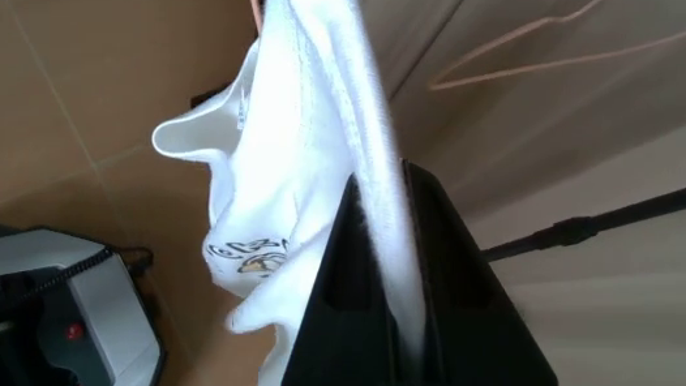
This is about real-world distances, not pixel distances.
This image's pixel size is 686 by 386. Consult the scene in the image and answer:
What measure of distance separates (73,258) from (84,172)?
15.26 inches

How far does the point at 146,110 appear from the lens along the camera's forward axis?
1.239 metres

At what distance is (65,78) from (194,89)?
0.345 meters

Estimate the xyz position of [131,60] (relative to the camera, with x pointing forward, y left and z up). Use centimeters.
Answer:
(127.1, 63.6, 39.8)

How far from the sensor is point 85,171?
1139 mm

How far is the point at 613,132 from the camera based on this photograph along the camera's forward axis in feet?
2.369

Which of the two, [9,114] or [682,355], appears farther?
[9,114]

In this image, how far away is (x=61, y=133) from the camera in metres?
1.148

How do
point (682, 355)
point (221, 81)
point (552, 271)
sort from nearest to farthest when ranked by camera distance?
point (682, 355) → point (552, 271) → point (221, 81)

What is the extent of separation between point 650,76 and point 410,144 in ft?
2.359

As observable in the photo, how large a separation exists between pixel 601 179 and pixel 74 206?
1245 millimetres

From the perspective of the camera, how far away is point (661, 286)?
0.769 meters

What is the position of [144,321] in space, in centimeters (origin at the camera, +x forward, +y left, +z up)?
(85.3, 40.2, -26.1)

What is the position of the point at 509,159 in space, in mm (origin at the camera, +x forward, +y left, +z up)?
(981, -399, 79)

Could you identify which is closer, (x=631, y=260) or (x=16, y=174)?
(x=631, y=260)

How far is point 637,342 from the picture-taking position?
2.907 feet

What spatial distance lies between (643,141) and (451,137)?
488 millimetres

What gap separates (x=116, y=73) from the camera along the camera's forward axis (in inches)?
49.07

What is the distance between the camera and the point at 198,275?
3.726ft

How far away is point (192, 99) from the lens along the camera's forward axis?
1287 mm

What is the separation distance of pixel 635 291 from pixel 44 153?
145.9cm

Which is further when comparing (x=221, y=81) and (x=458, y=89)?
(x=221, y=81)

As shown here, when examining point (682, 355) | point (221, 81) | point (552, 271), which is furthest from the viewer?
point (221, 81)
